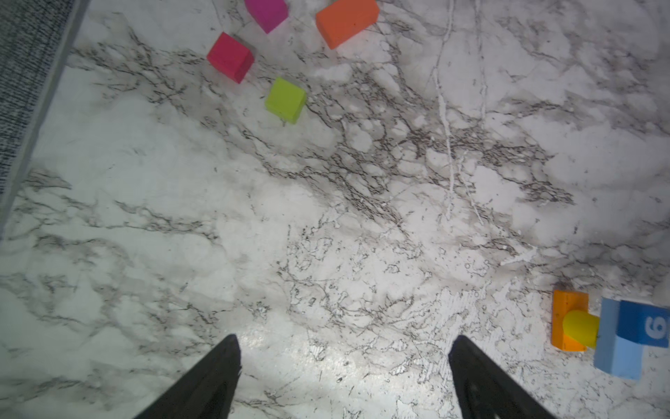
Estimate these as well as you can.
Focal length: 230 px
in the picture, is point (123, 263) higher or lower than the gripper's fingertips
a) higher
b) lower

a

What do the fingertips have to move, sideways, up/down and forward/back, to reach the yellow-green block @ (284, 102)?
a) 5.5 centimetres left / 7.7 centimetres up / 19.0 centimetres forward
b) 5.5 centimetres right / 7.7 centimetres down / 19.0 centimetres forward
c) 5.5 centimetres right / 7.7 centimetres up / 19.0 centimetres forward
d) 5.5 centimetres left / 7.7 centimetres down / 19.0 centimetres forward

a

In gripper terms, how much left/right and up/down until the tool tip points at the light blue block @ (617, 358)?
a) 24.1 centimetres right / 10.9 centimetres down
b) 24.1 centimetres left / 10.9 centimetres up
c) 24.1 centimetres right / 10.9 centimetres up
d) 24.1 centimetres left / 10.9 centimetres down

a

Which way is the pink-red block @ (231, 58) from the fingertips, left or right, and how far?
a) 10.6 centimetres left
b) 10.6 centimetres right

a

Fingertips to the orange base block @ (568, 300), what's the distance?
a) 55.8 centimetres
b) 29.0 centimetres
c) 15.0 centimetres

b

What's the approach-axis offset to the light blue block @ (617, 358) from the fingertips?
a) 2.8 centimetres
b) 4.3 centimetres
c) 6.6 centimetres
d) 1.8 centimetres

c

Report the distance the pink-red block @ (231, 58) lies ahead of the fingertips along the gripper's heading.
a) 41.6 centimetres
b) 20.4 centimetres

b

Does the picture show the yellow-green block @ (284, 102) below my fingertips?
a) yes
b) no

b

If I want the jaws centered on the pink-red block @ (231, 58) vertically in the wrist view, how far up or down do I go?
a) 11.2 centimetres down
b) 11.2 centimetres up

b

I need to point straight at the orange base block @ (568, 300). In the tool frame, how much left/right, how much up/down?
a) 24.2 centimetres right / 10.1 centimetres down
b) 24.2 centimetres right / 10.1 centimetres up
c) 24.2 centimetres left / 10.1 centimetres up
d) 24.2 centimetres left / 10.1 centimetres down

a

